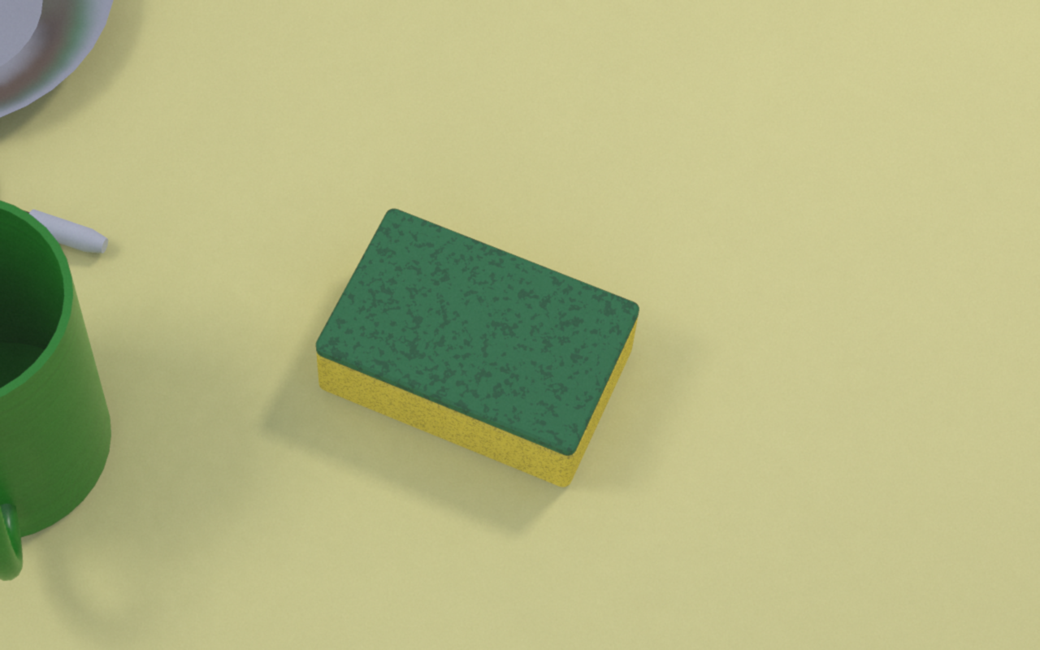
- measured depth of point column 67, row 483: 81.5 cm
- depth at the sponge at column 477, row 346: 83.7 cm
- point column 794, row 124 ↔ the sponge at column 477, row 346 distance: 18.7 cm
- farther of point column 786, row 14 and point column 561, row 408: point column 786, row 14
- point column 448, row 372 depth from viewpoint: 83.1 cm
